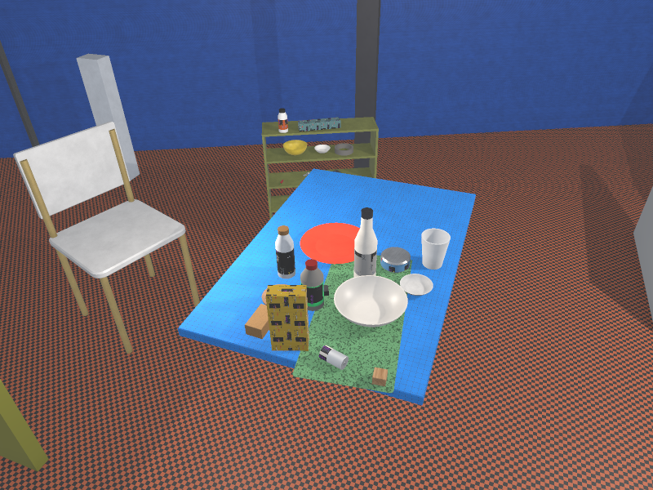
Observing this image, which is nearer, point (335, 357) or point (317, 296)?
point (335, 357)

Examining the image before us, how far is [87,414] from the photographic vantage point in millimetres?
1957

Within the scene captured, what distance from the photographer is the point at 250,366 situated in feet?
7.027

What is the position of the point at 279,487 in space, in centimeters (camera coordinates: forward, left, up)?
(170.8, 16.1, -82.9)

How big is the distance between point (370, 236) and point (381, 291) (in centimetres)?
15.7

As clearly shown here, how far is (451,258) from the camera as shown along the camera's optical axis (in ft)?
4.832

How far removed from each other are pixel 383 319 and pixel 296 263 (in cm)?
33.6

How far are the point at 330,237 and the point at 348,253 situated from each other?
10.2 cm

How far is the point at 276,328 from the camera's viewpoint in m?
1.145

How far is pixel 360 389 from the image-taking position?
80.13 inches

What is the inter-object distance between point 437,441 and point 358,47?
2.047 m

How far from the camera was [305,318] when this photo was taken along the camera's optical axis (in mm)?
1123

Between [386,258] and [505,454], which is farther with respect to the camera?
[505,454]

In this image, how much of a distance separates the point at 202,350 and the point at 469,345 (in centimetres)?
118.8

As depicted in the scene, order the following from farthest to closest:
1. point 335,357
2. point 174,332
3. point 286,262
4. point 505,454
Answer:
point 174,332 > point 505,454 > point 286,262 > point 335,357

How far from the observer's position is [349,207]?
1718mm

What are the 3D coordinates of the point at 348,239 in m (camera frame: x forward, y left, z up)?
(1.551, -0.067, 0.016)

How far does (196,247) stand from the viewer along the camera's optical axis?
2862 mm

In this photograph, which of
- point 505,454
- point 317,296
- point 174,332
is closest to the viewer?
point 317,296

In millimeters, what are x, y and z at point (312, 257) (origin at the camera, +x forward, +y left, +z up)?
(1458, 42, -37)

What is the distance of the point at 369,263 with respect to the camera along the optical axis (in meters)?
1.320

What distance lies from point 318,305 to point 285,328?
0.560 ft
